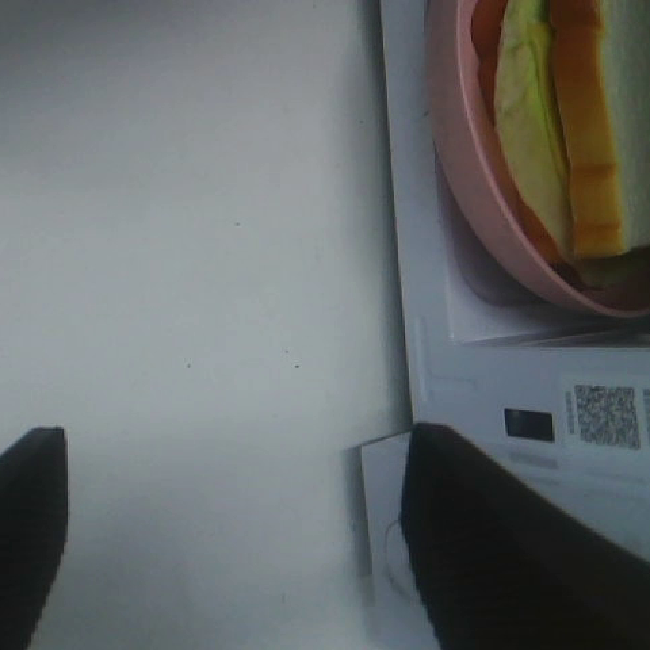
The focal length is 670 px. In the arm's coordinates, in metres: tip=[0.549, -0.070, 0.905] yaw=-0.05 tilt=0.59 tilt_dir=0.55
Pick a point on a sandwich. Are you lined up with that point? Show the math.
Sandwich: pixel (576, 122)
Going straight down, the gripper lands at: (23, 361)
Offset right in the picture ≈ 0.220 m
Offset up in the picture ≈ 0.102 m
Picture right, in the arm's axes = (cos(yaw), sin(yaw)) = (cos(-0.05), sin(-0.05)) = (0.999, -0.050)
Picture up, in the arm's axes = (-sin(yaw), cos(yaw)) = (0.050, 0.999)
Move = offset right · picture right + offset up · picture up = 0.220 · (0.999, -0.050) + 0.102 · (0.050, 0.999) = (0.225, 0.091) m
Goal = tip + move = (0.549, -0.070) + (0.225, 0.091) = (0.774, 0.021) m
Length of the move = √(0.225² + 0.091²) = 0.243 m
Lined up (within 0.02 m)? 0.243 ≥ 0.02, so no
